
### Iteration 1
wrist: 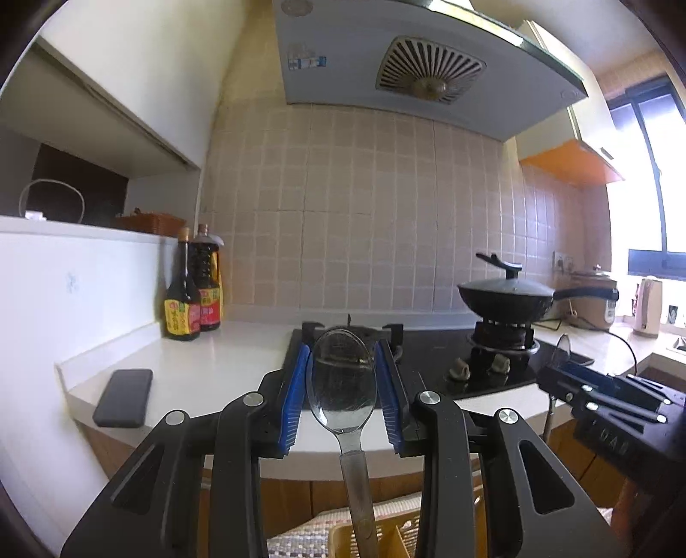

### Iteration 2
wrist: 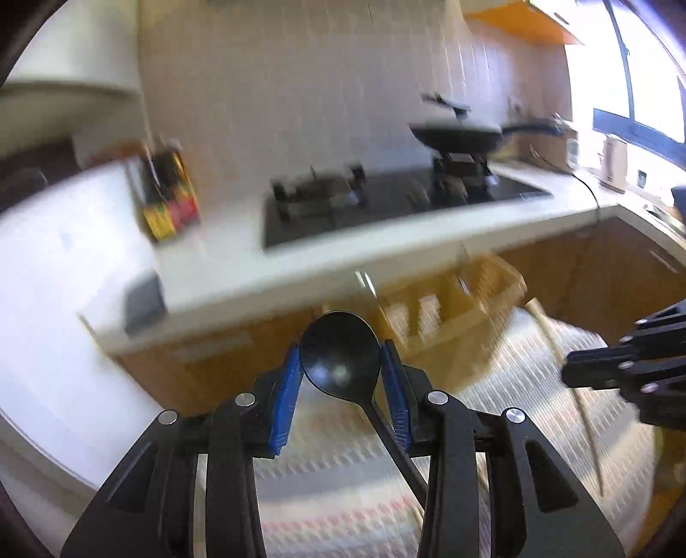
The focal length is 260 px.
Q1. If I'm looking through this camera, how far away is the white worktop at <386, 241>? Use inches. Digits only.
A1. 15.0

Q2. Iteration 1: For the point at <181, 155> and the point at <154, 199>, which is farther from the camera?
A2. point at <154, 199>

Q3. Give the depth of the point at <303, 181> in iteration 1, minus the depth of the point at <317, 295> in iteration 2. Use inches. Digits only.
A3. 16.7

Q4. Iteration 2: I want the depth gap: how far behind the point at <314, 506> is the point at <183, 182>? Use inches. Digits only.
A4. 16.7

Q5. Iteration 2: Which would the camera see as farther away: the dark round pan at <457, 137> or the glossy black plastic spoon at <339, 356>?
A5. dark round pan

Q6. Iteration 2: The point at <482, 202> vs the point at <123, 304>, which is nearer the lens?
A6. point at <123, 304>

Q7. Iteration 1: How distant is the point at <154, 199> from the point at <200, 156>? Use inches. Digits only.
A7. 8.8

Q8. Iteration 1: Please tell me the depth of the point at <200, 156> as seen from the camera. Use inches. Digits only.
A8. 27.5

